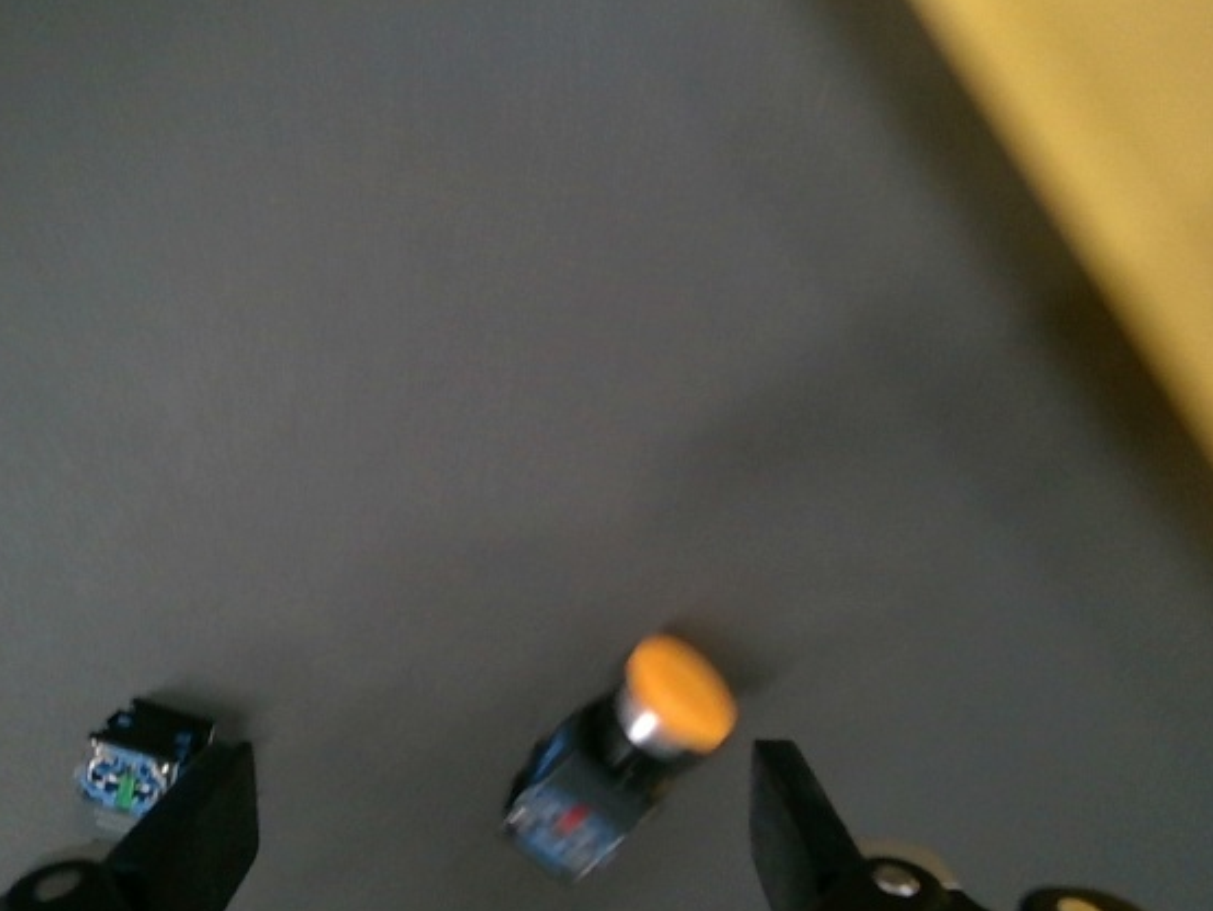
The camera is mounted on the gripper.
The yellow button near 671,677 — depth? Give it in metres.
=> approx. 0.266 m
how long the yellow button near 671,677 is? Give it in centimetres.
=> approx. 3.9 cm
